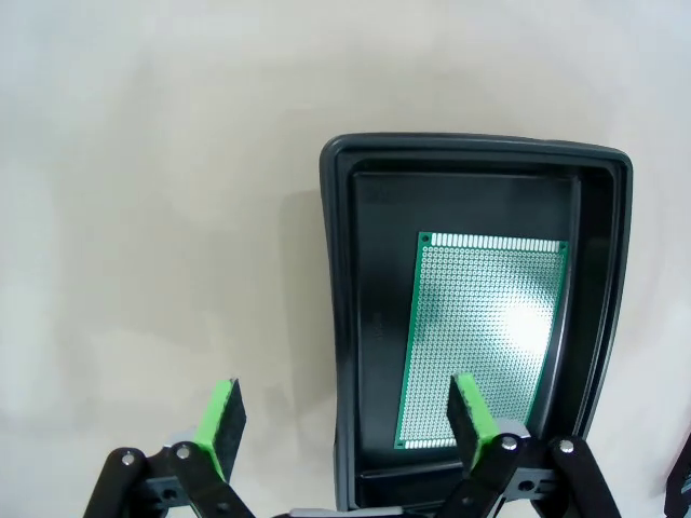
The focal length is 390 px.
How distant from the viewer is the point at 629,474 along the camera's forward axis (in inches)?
9.36

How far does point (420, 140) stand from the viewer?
0.13m

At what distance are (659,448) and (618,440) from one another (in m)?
0.08

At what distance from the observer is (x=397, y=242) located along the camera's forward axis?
0.560 ft

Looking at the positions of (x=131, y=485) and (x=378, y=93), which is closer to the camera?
(x=131, y=485)

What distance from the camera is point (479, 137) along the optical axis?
0.435 ft

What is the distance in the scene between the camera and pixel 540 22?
0.494 feet

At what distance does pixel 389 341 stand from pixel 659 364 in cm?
20.9

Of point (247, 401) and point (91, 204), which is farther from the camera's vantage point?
point (247, 401)

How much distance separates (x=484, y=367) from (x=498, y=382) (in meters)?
0.01

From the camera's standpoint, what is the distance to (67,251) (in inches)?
6.38

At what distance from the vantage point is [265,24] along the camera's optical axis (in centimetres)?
14.5

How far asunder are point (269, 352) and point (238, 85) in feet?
0.40

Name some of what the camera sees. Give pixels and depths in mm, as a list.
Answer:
- green BCB (486, 324): 184 mm

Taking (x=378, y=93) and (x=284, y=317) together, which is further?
(x=284, y=317)

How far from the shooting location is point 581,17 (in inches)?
5.91

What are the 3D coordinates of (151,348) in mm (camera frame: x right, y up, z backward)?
(-98, -42, -177)

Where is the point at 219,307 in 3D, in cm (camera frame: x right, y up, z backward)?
(-5.9, -2.0, -17.5)
